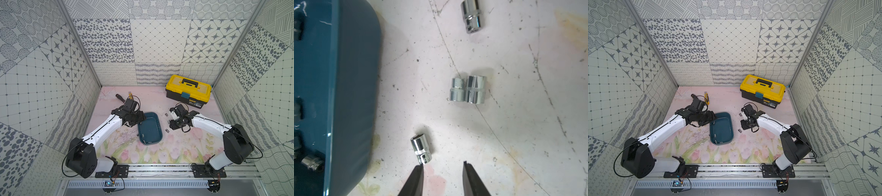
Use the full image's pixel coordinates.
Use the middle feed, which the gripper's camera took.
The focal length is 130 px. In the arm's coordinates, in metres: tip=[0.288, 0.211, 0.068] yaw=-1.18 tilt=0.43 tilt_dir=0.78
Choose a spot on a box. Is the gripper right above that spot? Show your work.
Box: pixel (354, 86)
Spot straight below the gripper: (450, 141)
Offset right in the image ≈ -0.083 m
Offset up in the image ≈ 0.059 m
Image right, in the arm's axes = (cos(yaw), sin(yaw)) = (cos(-1.18), sin(-1.18)) = (0.381, -0.925)
Image up, in the arm's axes = (-sin(yaw), cos(yaw)) = (0.925, 0.381)
Move = offset right · image right + offset up · image up = -0.083 · (0.381, -0.925) + 0.059 · (0.925, 0.381) = (0.023, 0.099) m
New position = tip + move = (0.288, 0.211) + (0.023, 0.099) = (0.311, 0.310) m
Distance to move = √(0.023² + 0.099²) = 0.102 m
Lined up (within 0.02 m)? 0.102 ≥ 0.02, so no
